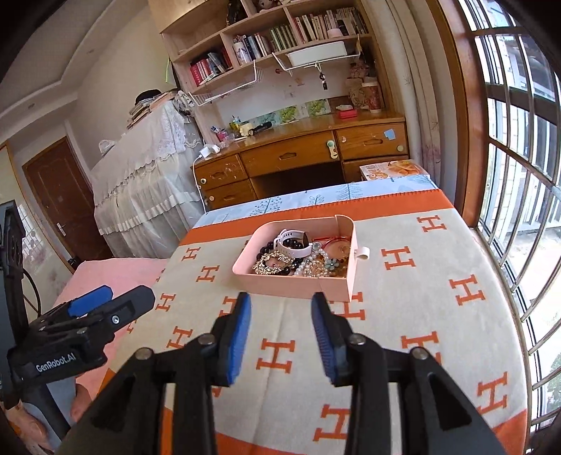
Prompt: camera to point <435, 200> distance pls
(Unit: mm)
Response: 359 millimetres.

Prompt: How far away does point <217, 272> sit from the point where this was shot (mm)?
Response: 405 millimetres.

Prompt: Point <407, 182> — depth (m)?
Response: 0.448 metres.

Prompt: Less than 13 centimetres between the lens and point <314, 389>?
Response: No.

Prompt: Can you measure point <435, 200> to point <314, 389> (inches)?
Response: 15.9 inches.

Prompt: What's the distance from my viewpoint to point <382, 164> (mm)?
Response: 795 millimetres.

